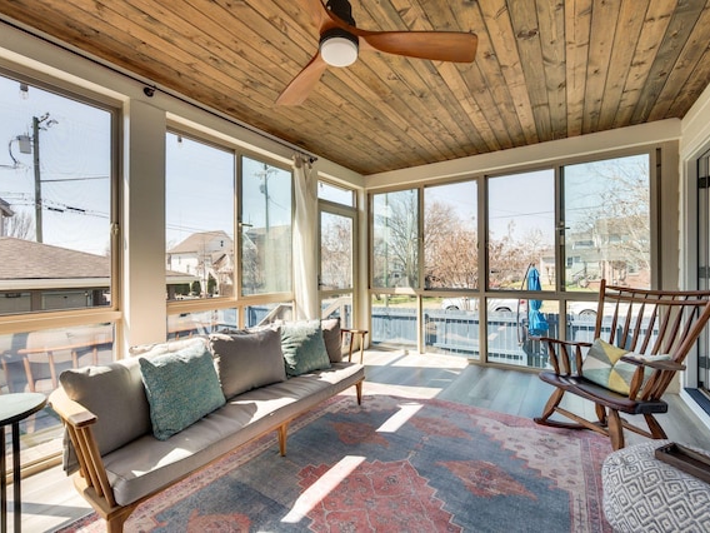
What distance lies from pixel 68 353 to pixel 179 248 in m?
1.02

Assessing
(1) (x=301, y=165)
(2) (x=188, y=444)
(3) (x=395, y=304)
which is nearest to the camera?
(2) (x=188, y=444)

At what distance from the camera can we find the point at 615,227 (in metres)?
3.49

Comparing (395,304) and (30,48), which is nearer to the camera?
(30,48)

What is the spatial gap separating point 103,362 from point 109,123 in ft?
5.55

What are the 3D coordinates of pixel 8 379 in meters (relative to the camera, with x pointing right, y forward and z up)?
(-2.01, 2.11, -0.66)

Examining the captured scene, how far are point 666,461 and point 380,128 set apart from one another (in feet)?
10.5

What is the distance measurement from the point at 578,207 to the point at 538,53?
205 cm

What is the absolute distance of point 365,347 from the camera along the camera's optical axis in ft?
16.6

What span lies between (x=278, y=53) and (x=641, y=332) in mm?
4082

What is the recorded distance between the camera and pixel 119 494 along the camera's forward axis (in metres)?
1.45

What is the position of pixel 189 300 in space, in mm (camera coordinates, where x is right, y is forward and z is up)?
(-1393, 3006, -291)

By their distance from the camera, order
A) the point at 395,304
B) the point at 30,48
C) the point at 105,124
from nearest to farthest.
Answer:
the point at 30,48
the point at 105,124
the point at 395,304

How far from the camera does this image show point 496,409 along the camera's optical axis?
115 inches

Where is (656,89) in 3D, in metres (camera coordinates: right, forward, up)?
(2.40, 2.67, 1.40)

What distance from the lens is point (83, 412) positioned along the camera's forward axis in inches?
58.1

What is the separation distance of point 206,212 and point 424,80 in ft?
6.95

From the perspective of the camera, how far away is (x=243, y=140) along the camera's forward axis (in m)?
3.35

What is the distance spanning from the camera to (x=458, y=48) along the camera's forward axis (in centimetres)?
161

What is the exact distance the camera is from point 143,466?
61.2 inches

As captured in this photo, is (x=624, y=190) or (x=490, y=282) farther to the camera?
(x=490, y=282)

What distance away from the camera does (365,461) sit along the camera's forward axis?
2180mm
